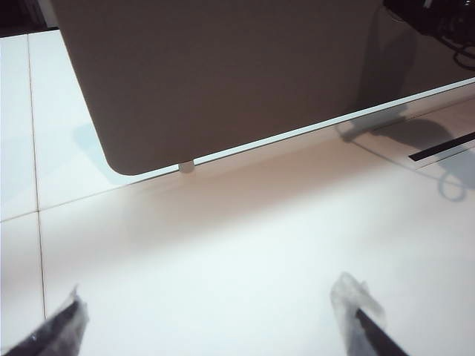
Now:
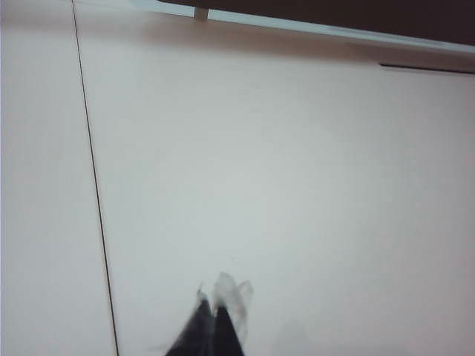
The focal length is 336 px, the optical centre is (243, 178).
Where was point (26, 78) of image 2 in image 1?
out of view
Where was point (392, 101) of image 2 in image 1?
[442, 241]
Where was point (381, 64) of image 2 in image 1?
[410, 157]
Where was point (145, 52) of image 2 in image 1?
[125, 280]
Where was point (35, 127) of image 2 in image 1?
out of view
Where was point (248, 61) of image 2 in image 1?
[249, 235]
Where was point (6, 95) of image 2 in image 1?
out of view
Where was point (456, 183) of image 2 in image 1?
out of view
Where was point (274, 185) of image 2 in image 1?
out of view
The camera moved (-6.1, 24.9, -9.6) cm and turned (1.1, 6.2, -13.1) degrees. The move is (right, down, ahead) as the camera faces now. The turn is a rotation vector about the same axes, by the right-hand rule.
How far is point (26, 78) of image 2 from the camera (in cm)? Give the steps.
Match in image 1: out of view, so can't triangulate
Depth: about 34.0 cm
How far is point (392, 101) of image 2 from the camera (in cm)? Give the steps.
Match in image 1: (442, 241)
Lens distortion: small
Corrected for the turn = (442, 241) rotated by (-1.1, -6.2, 13.1) degrees = (378, 282)
Shift in y = 282 - 101 = 181 px
Pixels from centre = 282 - 178 = 104 px
Depth = (focal length * move down - pixels from centre * move ahead) / shift = (336 * 24.9 - 104 * (-9.6)) / 181 = (8366.4 - (-998.4)) / 181 = 9364.8 / 181 = 51.7 cm
